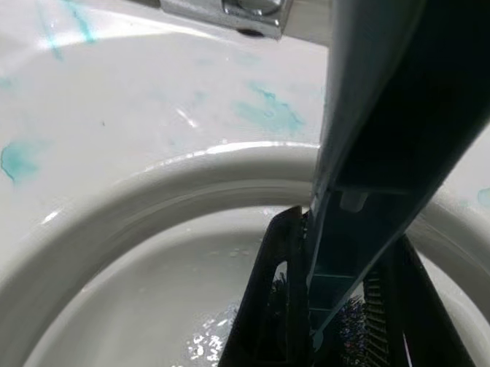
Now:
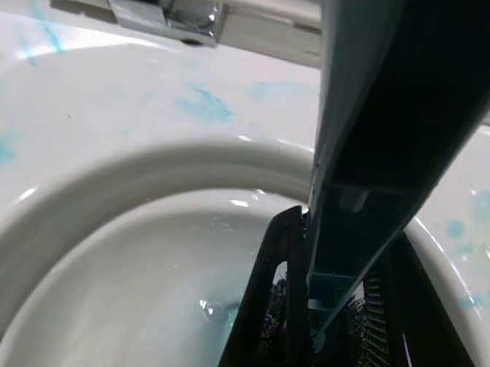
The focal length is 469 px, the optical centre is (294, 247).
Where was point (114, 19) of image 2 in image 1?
[157, 2]
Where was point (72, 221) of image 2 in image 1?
[101, 247]
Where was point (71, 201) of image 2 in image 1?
[102, 224]
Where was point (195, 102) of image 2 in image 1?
[257, 106]
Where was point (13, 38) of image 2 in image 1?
[33, 23]
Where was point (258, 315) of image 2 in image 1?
on the gripper
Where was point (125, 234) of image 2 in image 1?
[159, 258]
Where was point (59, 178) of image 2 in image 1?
[90, 197]
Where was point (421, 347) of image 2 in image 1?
on the gripper
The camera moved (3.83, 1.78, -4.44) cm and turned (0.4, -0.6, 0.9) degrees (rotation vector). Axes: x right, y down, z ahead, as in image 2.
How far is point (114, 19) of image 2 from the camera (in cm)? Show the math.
In image 1: (157, 2)
Lens distortion: small
Corrected for the turn = (157, 2) rotated by (-0.4, 0.6, -0.9) degrees = (159, 9)
Shift in x = 159 - 114 = 45 px
Pixels from centre = 159 - 294 = -135 px
Depth = (focal length · move right - pixels from centre · move ahead) / shift = (469 · 3.83 - (-135) · (-4.44)) / 45 = (1796.27 - 599.4) / 45 = 1196.87 / 45 = 26.6 cm
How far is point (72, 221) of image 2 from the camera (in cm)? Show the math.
In image 1: (101, 247)
Lens distortion: small
Corrected for the turn = (101, 247) rotated by (-0.4, 0.6, -0.9) degrees = (107, 253)
Shift in x = 107 - 72 = 35 px
Pixels from centre = 107 - 294 = -187 px
Depth = (focal length · move right - pixels from centre · move ahead) / shift = (469 · 3.83 - (-187) · (-4.44)) / 35 = (1796.27 - 830.28) / 35 = 965.99 / 35 = 27.6 cm
